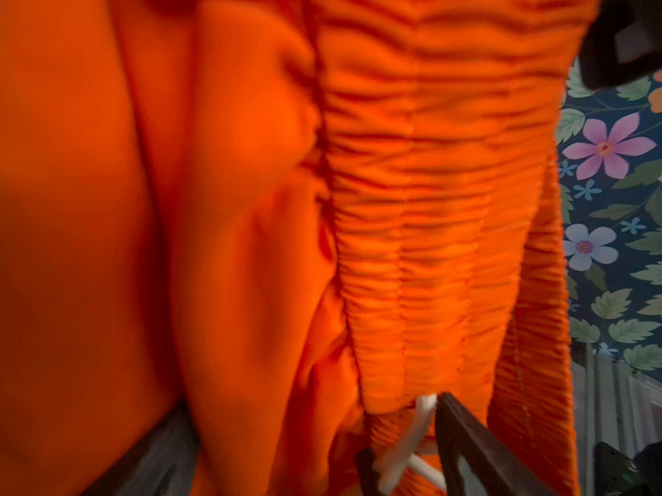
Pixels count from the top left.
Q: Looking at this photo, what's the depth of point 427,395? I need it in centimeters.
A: 9.0cm.
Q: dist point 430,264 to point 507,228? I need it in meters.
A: 0.024m.
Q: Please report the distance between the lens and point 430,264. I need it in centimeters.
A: 7.6cm.
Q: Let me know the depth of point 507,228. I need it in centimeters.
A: 7.9cm.
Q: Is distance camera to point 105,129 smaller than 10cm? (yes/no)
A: Yes.
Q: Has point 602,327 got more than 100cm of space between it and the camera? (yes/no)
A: No.
